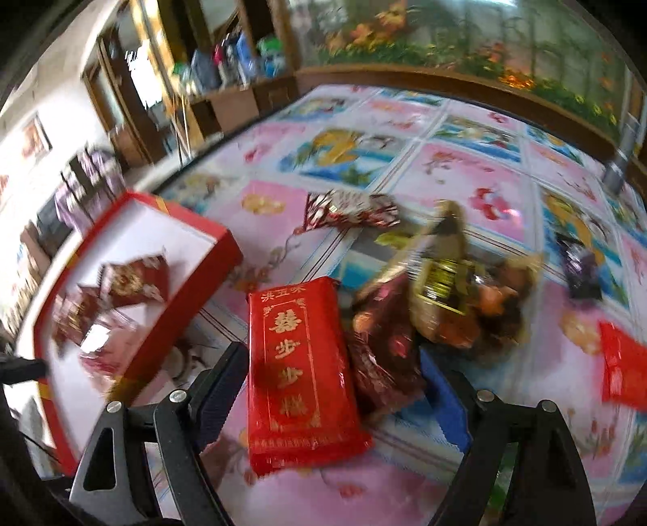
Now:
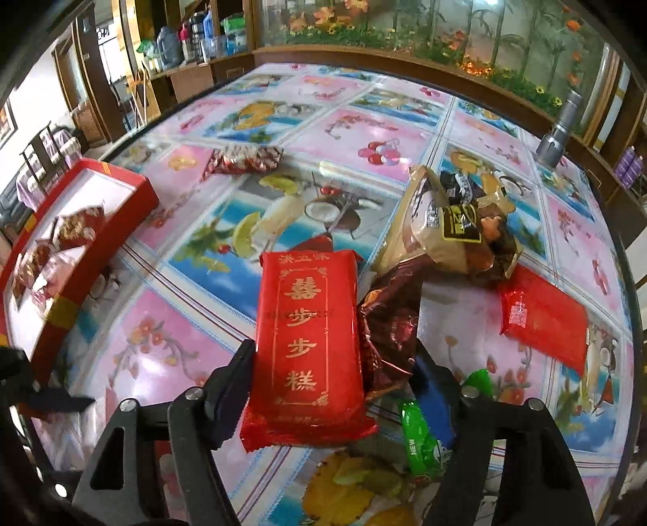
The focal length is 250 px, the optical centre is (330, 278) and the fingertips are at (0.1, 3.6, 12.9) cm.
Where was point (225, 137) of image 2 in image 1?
[309, 174]
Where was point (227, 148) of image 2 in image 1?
[331, 194]
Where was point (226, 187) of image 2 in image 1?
[334, 245]
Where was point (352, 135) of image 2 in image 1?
[455, 178]
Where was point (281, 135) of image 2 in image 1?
[378, 176]
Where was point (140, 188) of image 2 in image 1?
[221, 240]
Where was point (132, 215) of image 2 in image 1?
[212, 273]
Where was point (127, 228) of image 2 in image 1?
[207, 290]
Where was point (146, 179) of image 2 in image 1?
[227, 230]
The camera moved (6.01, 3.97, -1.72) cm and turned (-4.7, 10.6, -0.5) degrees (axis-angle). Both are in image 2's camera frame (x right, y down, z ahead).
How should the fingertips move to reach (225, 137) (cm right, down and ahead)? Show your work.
Same point in image 1: (309, 174)
Lens distortion: too large to triangulate
Depth ≈ 24.1 cm
Right of the camera ≈ -12.3 cm
Down from the camera ≈ -16.6 cm
From the fingertips = (right, down, depth) − fingertips = (-12.3, -16.6, 24.1) − (0.1, 3.6, 12.9) = (-12.4, -20.2, 11.2) cm
Between the fingers? no
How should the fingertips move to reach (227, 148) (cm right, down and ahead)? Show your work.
Same point in image 1: (331, 194)
Lens distortion: too large to triangulate
Depth ≈ 18.4 cm
Right of the camera ≈ -9.0 cm
Down from the camera ≈ -11.4 cm
From the fingertips = (right, down, depth) − fingertips = (-9.0, -11.4, 18.4) − (0.1, 3.6, 12.9) = (-9.1, -15.0, 5.5) cm
Between the fingers? no
